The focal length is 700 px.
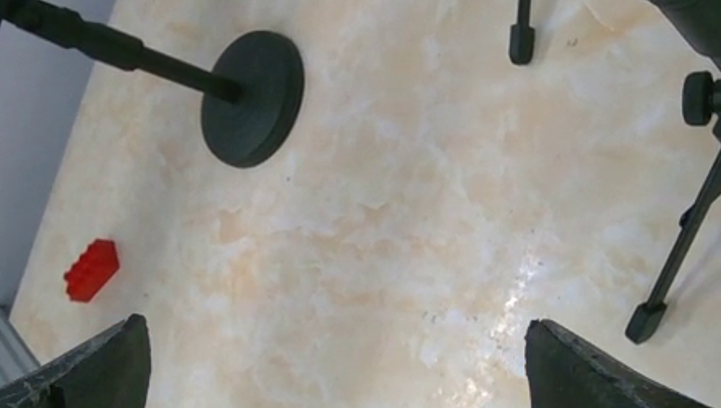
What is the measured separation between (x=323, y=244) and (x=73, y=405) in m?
0.382

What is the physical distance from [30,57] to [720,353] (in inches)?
29.12

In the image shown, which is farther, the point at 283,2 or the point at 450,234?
the point at 283,2

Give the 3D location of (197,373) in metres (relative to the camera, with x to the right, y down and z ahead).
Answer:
(-0.130, 0.134, 0.552)

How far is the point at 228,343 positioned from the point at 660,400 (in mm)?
466

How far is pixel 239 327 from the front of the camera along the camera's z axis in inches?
20.80

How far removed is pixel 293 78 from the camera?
1.736 ft

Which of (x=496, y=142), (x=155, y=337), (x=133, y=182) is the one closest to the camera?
(x=496, y=142)

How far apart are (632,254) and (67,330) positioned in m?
0.572

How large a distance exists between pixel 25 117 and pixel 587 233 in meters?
0.666

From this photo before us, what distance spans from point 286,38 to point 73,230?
1.123ft

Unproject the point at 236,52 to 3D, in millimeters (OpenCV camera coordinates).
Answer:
(-100, -121, 571)

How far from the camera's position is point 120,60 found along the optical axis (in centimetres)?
47.9

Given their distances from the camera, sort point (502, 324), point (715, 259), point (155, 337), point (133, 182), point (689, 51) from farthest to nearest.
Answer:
point (133, 182) > point (155, 337) > point (502, 324) > point (689, 51) > point (715, 259)

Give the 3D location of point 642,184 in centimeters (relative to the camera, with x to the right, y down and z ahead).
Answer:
(14.0, -0.9, 34.9)

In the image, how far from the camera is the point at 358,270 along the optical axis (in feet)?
1.516

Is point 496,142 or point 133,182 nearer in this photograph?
point 496,142

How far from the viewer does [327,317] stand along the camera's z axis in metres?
0.471

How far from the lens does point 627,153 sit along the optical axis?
357 mm

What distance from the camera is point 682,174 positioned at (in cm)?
33.8

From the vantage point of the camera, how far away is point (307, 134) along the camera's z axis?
0.520 metres

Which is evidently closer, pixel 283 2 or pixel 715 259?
pixel 715 259

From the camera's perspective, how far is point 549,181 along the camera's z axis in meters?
0.384
